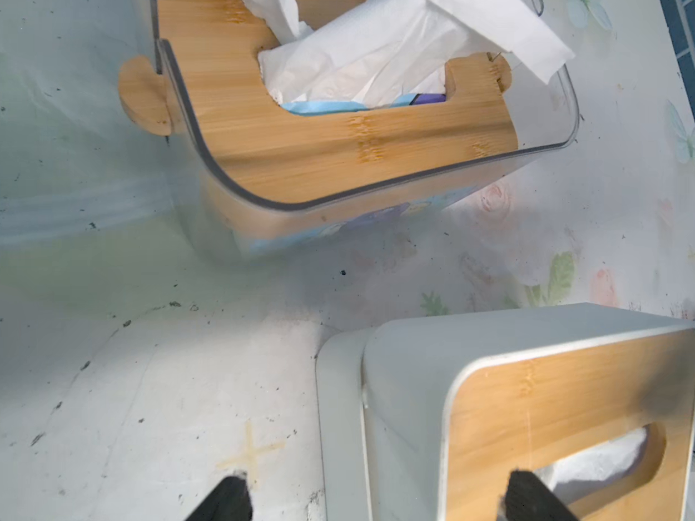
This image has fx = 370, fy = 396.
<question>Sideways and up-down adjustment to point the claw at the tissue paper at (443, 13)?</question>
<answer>Approximately 2.2 cm to the right and 10.3 cm up.</answer>
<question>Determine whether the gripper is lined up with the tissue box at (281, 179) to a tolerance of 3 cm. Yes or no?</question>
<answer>No.</answer>
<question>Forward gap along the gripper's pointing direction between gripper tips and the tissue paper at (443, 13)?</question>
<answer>8.8 cm forward.</answer>
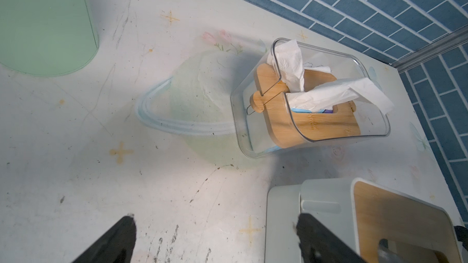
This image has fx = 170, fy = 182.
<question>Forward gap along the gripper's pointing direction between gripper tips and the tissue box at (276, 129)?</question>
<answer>11.3 cm forward.</answer>
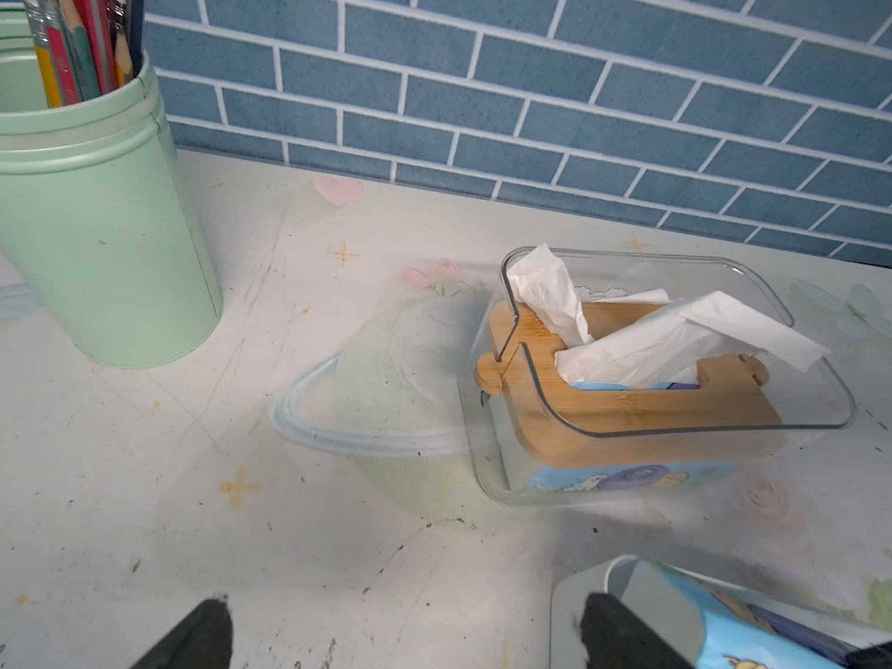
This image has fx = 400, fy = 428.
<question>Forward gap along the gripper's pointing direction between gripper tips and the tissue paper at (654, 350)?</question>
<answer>13.8 cm forward.</answer>
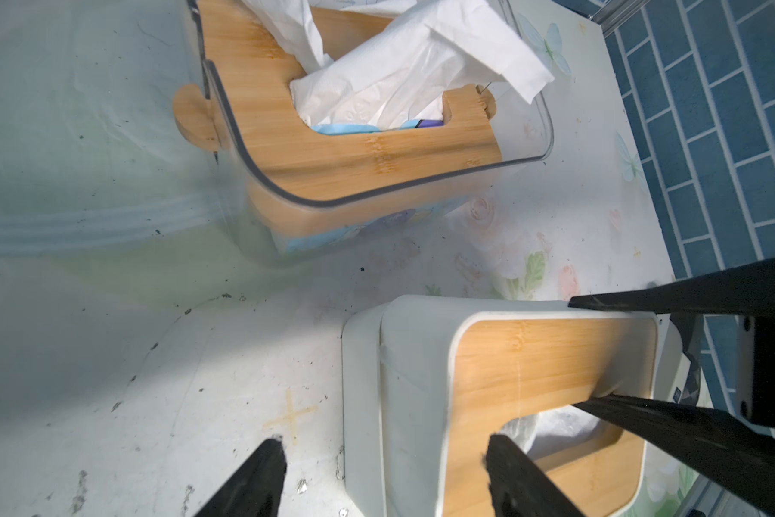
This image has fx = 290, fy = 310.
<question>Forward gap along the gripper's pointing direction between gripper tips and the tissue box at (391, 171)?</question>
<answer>10.1 cm forward.</answer>
